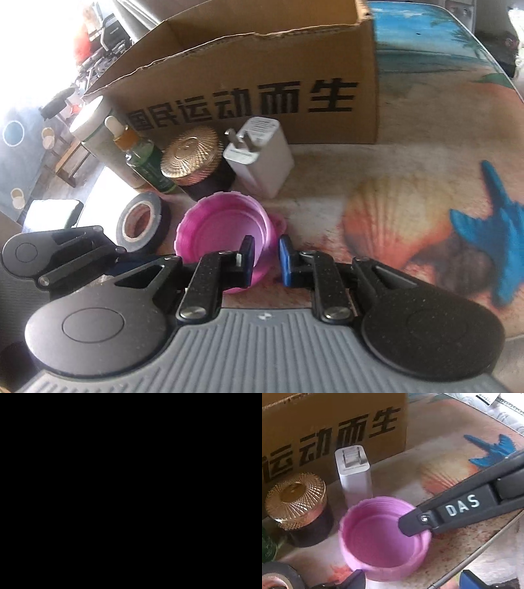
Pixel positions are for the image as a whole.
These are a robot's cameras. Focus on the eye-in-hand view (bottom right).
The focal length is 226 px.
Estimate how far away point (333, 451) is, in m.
0.22
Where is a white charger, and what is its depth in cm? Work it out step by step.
Pixel: (353, 472)
Edges: (339, 479), (370, 471)
Apparent size = √((370 - 339)² + (479 - 471)²) = 32 px
Real size ≈ 2.8 cm
Depth = focal length × real size / apparent size = 226 × 2.8 / 32 = 19.8 cm
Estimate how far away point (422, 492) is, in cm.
24.6
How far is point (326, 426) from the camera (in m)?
0.19
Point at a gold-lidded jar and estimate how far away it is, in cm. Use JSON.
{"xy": [298, 505], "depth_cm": 16.7}
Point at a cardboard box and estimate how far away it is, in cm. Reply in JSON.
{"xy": [290, 427], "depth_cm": 16.6}
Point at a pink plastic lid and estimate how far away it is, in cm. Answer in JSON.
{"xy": [384, 540], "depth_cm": 18.4}
